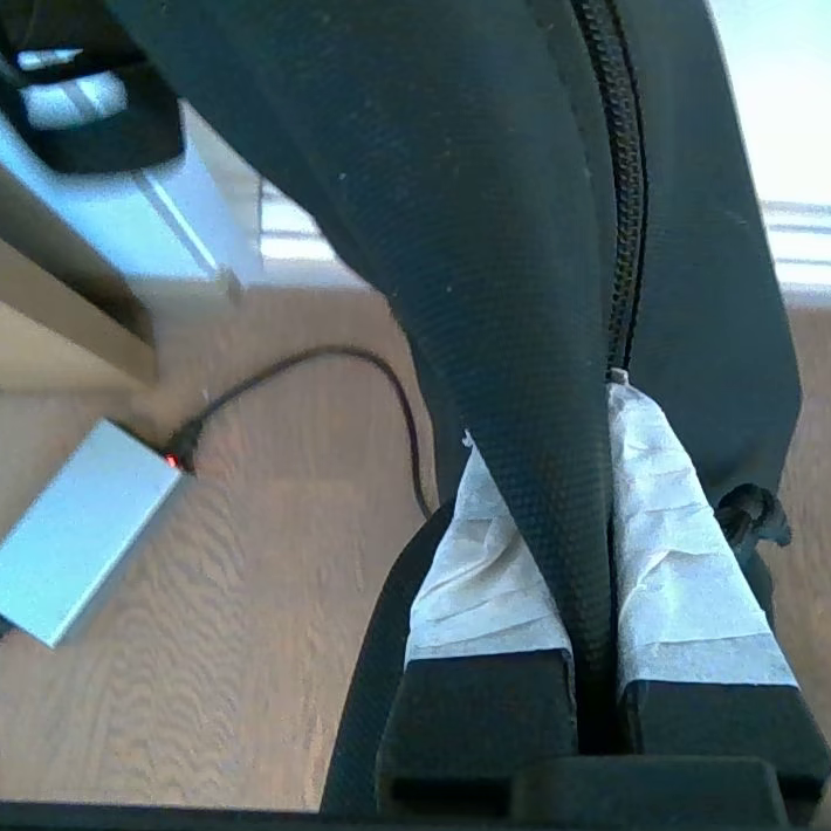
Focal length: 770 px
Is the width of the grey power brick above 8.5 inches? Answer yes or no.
No.

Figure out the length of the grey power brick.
I'd guess 8.6 inches.

